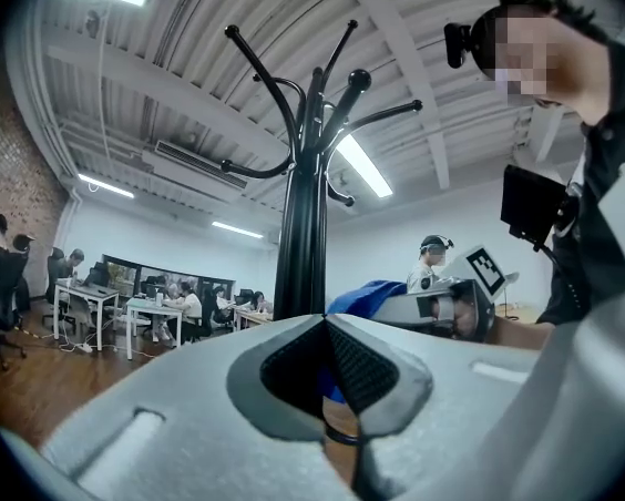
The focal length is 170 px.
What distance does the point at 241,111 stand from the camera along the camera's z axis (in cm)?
146.4

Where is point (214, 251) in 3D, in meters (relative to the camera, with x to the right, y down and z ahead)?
(-2.676, 0.053, 4.278)

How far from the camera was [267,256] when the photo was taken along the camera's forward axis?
5064 mm

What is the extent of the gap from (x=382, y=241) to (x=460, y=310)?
9.484 feet

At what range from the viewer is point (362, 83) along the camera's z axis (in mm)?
105

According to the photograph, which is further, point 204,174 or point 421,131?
point 204,174

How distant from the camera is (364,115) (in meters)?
1.466

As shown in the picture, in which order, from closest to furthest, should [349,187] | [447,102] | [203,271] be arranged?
[447,102] < [349,187] < [203,271]

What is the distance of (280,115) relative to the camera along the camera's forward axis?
1543 mm

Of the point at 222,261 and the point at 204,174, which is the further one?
the point at 222,261

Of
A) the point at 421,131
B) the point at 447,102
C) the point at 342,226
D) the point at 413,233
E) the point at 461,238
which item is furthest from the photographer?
the point at 342,226

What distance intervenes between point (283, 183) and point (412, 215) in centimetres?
233.5

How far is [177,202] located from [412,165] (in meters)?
5.196

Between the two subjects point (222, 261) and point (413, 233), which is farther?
point (222, 261)

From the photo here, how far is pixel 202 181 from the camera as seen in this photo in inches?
88.71

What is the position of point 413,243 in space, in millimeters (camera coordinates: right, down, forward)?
(1633, -93, 2427)

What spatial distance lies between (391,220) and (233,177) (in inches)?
107.30

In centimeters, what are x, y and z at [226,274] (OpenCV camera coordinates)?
(-243.6, 70.3, 453.5)

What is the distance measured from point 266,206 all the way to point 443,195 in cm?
350.6

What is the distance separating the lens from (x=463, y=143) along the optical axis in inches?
58.98

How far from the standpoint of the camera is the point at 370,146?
190.4cm

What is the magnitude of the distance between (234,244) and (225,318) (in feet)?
6.677

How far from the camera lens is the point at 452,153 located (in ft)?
5.657
